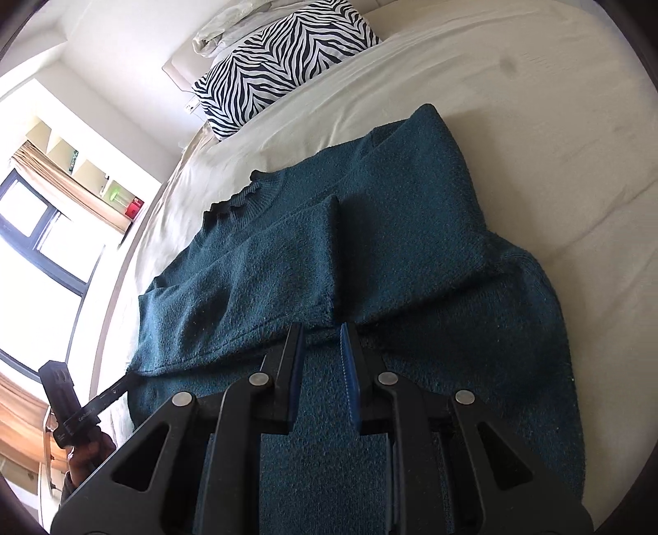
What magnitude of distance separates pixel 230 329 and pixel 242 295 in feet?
0.093

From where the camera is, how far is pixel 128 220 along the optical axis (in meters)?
1.908

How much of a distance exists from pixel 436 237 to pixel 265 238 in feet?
0.443

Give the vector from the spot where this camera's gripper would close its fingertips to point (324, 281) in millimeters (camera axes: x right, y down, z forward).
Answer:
(0, -28, 18)

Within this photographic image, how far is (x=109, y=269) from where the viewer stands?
61.61 inches

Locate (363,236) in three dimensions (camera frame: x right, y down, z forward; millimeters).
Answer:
(27, -19, 159)

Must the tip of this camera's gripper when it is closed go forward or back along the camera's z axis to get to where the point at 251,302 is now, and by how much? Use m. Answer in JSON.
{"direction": "forward", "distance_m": 0.054}

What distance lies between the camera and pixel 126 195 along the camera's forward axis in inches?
71.43

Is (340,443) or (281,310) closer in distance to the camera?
(340,443)

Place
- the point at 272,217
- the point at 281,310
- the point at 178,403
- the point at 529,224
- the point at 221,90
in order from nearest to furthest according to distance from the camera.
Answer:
the point at 178,403, the point at 529,224, the point at 281,310, the point at 272,217, the point at 221,90

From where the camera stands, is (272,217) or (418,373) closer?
(418,373)

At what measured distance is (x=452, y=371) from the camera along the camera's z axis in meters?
0.097

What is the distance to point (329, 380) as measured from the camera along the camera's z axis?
13.3 cm

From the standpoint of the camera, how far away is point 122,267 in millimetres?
1180

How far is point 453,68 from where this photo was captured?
20.8 cm

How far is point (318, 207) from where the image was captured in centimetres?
18.4

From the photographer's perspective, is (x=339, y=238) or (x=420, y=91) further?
(x=420, y=91)

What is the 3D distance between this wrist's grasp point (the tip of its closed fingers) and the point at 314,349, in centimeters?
2.4

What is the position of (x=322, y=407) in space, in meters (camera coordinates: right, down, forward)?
(0.000, 0.079, 0.127)

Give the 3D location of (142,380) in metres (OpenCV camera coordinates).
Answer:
(-0.257, 0.164, 0.269)

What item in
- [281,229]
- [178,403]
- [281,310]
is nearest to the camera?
[178,403]

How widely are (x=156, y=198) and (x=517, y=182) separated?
6.571 feet

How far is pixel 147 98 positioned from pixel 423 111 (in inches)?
90.19

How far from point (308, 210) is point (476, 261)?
0.419ft

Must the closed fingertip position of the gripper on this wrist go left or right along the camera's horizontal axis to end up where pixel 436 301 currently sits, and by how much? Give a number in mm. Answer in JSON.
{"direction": "right", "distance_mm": 54}

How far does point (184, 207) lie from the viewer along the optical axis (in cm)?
51.5

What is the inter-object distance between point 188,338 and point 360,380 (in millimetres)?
184
